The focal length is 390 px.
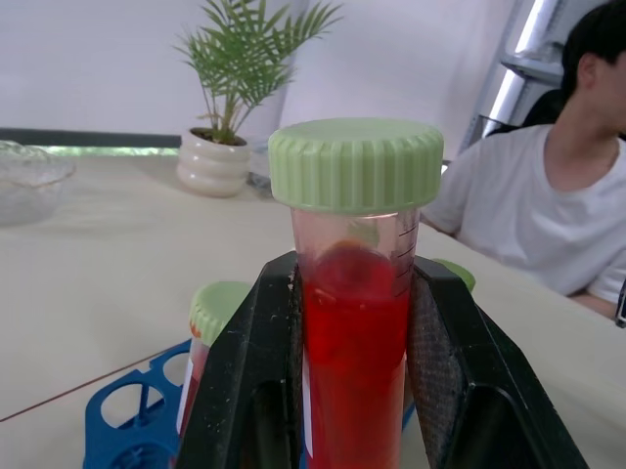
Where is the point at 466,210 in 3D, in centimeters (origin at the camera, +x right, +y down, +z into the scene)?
(37.3, -6.2, 94.0)

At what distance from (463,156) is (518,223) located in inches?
8.40

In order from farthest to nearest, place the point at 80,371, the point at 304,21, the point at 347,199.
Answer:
the point at 304,21 → the point at 80,371 → the point at 347,199

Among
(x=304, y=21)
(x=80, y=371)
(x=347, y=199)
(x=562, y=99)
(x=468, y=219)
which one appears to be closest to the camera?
(x=347, y=199)

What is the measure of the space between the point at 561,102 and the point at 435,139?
0.896 meters

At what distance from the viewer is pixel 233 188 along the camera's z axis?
1.818ft

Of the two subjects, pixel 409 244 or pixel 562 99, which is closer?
pixel 409 244

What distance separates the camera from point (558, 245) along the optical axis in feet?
2.564

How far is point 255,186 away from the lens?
24.89 inches

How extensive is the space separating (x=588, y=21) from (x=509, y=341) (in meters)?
0.899

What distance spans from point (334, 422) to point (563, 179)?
2.814 ft

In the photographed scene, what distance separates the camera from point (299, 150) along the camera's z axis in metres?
0.064

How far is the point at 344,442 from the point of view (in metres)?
0.089

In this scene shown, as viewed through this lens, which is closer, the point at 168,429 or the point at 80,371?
the point at 168,429

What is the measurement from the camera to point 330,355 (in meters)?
0.083

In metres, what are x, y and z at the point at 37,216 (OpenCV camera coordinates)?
(-0.275, -0.019, 0.380)

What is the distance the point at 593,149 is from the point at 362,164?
2.861 feet

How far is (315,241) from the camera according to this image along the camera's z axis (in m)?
0.075

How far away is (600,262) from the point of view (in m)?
0.757

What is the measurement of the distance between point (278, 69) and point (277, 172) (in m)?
0.485

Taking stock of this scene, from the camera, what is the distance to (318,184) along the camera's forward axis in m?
0.064

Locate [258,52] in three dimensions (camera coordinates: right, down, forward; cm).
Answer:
(-6.7, -22.7, 47.4)

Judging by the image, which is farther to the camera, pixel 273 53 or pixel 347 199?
pixel 273 53
